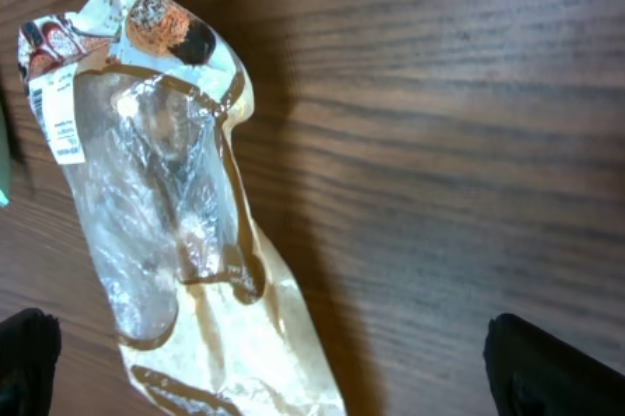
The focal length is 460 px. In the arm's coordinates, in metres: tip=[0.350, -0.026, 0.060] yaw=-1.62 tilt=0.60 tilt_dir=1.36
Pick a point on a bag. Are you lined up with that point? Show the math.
Bag: pixel (166, 219)
Spot straight below the gripper: (397, 219)
Error right in the image ≈ -0.082 m
Error up in the image ≈ -0.012 m
Image right, in the arm's axes = (cos(yaw), sin(yaw)) = (cos(-1.62), sin(-1.62)) = (-0.049, -0.999)
Image up, in the arm's axes = (-sin(yaw), cos(yaw)) = (0.999, -0.049)
Move = error right · image right + error up · image up = -0.082 · (-0.049, -0.999) + (-0.012) · (0.999, -0.049) = (-0.008, 0.083) m
Goal = tip + move = (0.350, -0.026) + (-0.008, 0.083) = (0.342, 0.057) m
Distance to move = √((-0.008)² + 0.083²) = 0.083 m
Lined up (within 0.02 m)? 0.083 ≥ 0.02, so no
